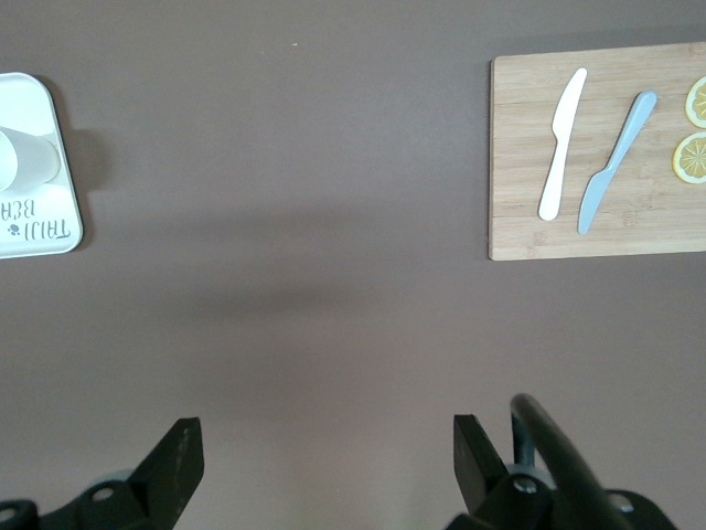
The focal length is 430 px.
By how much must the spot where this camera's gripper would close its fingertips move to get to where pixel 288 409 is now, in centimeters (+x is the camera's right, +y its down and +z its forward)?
(-8.5, 14.3, 44.4)

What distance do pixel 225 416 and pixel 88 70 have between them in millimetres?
485

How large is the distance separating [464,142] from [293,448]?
19.06 inches

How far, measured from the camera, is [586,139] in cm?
50.3

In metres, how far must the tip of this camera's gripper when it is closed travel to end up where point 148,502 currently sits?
0.07

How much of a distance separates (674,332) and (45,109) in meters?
0.85

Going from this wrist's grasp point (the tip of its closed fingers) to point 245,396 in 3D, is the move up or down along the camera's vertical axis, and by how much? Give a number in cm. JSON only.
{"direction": "down", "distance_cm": 12.5}

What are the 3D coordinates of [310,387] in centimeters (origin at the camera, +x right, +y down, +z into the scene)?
(-6.3, 16.9, 59.9)

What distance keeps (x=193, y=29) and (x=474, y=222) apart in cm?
41.0

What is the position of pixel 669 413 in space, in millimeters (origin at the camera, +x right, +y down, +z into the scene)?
(438, 205, 591)

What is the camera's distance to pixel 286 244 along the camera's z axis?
1.814 ft

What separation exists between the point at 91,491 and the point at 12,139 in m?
0.50

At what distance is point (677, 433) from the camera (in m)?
0.60

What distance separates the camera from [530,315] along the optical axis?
564 mm

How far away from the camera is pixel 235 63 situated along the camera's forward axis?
50.5 centimetres

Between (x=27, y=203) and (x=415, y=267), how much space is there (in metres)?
0.51

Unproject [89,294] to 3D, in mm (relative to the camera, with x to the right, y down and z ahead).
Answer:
(-362, 37, 577)

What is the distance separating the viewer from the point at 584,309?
56.0 centimetres

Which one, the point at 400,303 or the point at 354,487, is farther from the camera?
the point at 354,487

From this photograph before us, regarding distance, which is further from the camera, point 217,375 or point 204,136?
point 217,375

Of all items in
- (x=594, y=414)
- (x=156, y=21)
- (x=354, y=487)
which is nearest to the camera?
(x=156, y=21)

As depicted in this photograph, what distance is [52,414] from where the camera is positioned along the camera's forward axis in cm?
62.2

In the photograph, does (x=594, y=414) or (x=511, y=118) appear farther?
(x=594, y=414)

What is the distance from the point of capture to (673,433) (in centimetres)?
59.8

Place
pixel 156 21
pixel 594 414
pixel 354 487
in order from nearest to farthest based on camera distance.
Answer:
pixel 156 21, pixel 594 414, pixel 354 487

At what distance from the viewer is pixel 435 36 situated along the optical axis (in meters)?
0.49

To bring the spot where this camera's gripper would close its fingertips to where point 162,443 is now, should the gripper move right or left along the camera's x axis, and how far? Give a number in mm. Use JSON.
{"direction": "left", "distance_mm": 48}
